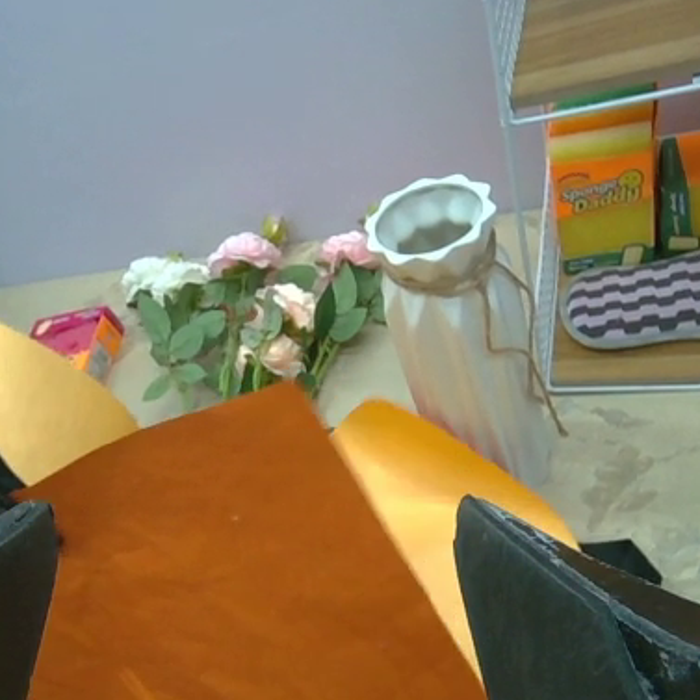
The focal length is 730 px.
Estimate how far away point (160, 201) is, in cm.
83.6
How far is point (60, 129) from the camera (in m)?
0.79
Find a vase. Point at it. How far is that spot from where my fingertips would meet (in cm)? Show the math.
Where the fingertips would meet: pixel (253, 513), depth ≈ 14.9 cm
Vase: pixel (457, 303), depth ≈ 39.3 cm
Forward = object depth - fingertip depth = 39.3 - 14.9 = 24.4 cm
Right of the fingertips ≈ 10.8 cm
Down from the fingertips ≈ -8.4 cm
Straight-line distance = sqrt(forward^2 + right^2 + down^2) = sqrt(24.4^2 + 10.8^2 + (-8.4)^2) = 28.0 cm
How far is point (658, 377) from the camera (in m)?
0.54
